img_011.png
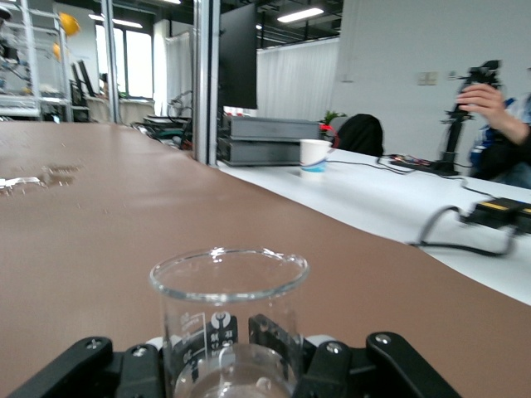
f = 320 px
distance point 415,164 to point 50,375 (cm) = 105
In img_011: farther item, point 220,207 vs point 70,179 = point 70,179
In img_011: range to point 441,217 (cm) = 50
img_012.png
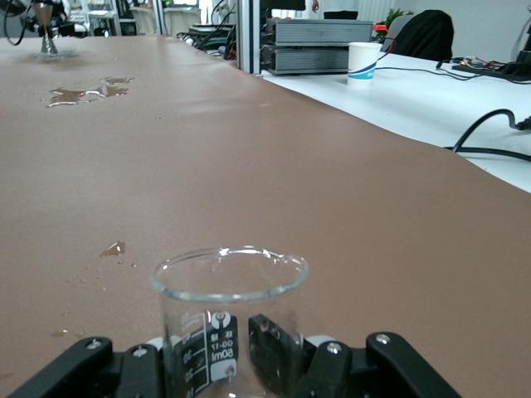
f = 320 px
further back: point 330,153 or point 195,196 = point 330,153
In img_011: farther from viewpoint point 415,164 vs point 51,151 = point 415,164
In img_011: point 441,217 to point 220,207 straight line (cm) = 35
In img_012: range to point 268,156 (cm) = 35
